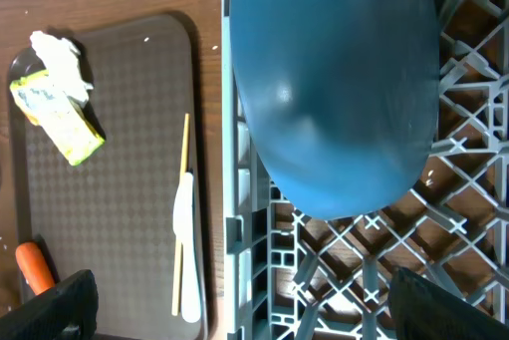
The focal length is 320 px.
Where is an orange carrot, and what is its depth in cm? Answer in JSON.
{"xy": [30, 257], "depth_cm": 44.7}
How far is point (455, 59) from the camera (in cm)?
27.6
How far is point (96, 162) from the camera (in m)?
0.425
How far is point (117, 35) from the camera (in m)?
0.405
